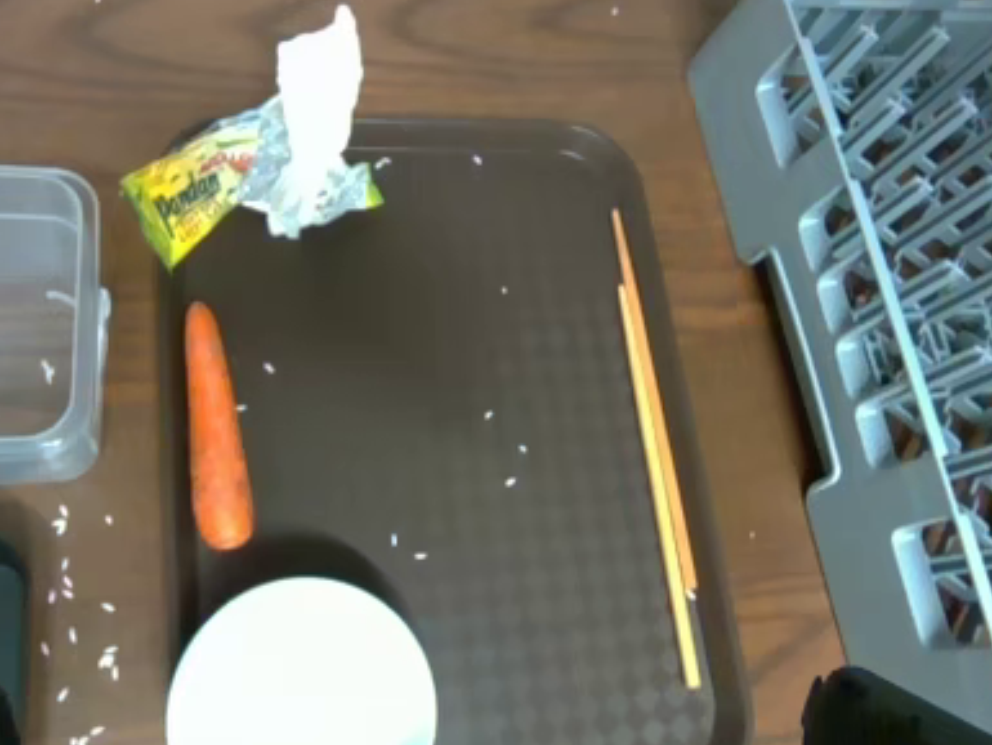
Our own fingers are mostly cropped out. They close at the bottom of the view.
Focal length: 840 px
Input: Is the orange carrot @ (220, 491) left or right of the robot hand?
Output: Left
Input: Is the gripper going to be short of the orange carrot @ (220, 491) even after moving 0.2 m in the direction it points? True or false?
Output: True
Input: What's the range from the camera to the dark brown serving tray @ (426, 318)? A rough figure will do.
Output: 0.49 m
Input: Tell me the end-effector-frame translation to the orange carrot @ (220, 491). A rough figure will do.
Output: 0.10 m to the left / 0.14 m down / 0.28 m forward
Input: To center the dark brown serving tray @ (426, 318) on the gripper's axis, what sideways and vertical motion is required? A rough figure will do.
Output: 0.01 m to the right / 0.09 m down
